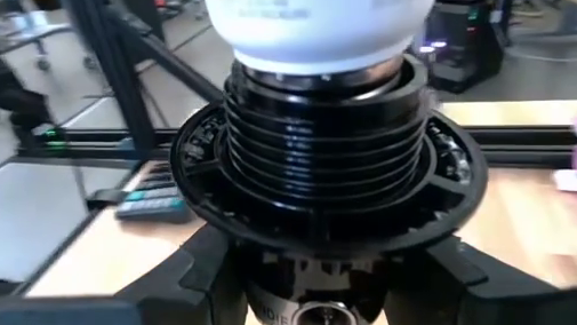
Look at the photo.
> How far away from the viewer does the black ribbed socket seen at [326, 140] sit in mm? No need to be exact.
63
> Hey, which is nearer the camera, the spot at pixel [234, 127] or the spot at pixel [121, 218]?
spot at pixel [234, 127]
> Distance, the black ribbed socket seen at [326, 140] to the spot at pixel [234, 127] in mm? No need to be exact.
19
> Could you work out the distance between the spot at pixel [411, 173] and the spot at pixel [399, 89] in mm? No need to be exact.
18
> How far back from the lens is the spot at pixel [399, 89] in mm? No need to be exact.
64
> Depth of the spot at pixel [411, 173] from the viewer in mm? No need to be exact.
74
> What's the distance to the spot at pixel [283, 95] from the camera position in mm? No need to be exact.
62
